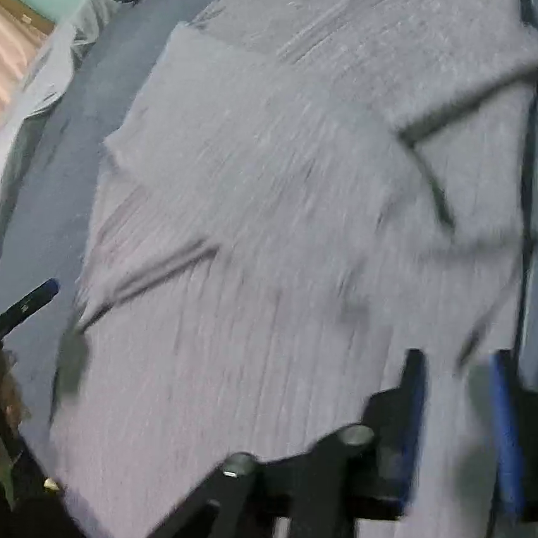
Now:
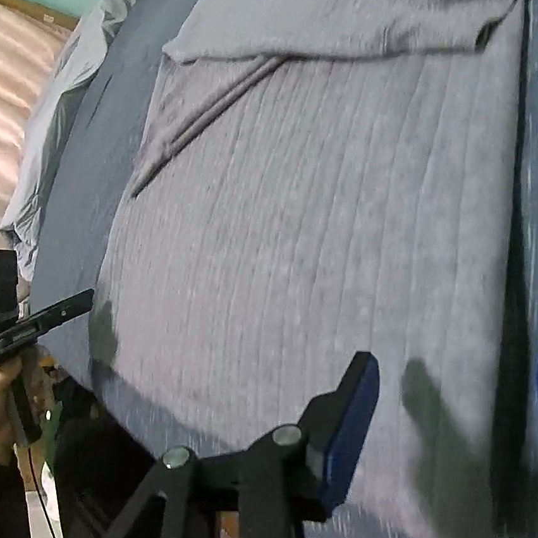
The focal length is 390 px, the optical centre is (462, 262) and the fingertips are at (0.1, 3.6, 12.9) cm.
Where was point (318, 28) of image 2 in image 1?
[262, 229]
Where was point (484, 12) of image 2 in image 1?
[470, 297]
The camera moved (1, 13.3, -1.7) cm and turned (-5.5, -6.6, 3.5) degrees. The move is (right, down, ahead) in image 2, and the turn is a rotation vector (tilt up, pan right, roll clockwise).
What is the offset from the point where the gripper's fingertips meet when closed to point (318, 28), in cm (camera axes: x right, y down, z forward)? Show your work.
Same point in image 1: (262, 229)
Lens distortion: too large to triangulate
Depth ≈ 23.2 cm
Right of the camera ≈ -10.4 cm
Down from the camera ≈ -17.0 cm
Offset = (right, down, depth) - fingertips = (-10.4, -17.0, 23.2) - (0.1, 3.6, 12.9) = (-10.5, -20.6, 10.3) cm
Between the fingers? no
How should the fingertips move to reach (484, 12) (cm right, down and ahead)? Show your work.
Same point in image 1: (470, 297)
Lens distortion: too large to triangulate
Depth ≈ 17.9 cm
Right of the camera ≈ 1.2 cm
Down from the camera ≈ -13.5 cm
Offset = (right, down, depth) - fingertips = (1.2, -13.5, 17.9) - (0.1, 3.6, 12.9) = (1.1, -17.1, 5.0) cm
Between the fingers? no
